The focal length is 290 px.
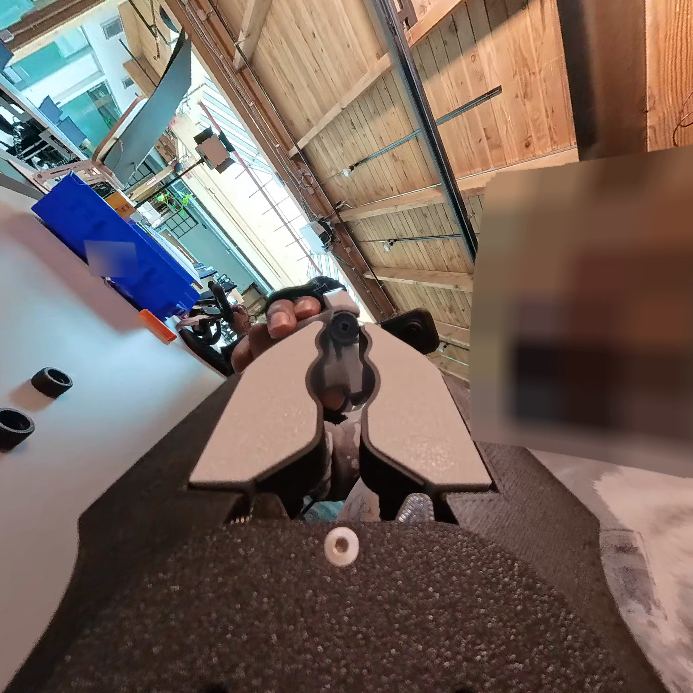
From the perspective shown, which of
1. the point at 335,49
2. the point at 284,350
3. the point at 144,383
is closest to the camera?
the point at 284,350

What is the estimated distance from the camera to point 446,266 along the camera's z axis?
170.62 inches

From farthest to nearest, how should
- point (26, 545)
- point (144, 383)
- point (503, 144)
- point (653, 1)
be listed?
point (503, 144)
point (653, 1)
point (144, 383)
point (26, 545)

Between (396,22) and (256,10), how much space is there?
2270 millimetres

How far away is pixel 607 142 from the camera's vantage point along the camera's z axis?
1.472 meters

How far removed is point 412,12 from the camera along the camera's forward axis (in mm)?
2126

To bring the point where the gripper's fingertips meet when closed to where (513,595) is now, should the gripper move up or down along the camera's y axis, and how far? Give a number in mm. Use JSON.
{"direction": "down", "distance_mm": 47}

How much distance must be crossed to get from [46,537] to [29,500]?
0.021 meters

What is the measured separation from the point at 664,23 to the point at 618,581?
2.094m

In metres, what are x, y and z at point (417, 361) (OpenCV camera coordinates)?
(0.024, 0.005, 0.101)

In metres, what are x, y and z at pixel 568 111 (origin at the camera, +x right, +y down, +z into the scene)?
(1.582, -1.675, 2.074)

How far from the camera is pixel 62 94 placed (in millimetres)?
4052

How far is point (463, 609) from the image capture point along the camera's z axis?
0.139 feet

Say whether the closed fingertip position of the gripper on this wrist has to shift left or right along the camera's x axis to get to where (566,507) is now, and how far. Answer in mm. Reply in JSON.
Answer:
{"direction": "right", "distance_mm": 46}

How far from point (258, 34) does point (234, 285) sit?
313.3cm

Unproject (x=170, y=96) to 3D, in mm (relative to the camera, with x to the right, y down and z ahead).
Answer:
(-553, -782, 911)

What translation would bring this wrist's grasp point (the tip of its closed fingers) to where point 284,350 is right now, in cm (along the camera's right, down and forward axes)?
(-2.1, 1.1, -3.9)

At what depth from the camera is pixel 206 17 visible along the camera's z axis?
3.921m

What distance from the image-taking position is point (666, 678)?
0.167 meters

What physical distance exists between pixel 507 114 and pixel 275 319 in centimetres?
320.1

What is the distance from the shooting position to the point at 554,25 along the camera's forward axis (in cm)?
183.1

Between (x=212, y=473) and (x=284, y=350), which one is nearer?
(x=212, y=473)

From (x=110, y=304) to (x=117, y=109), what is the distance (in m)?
6.906

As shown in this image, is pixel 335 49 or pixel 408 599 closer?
pixel 408 599

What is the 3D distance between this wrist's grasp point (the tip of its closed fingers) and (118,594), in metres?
0.114

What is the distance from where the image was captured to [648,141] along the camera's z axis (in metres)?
1.461

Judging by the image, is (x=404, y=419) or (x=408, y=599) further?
(x=404, y=419)
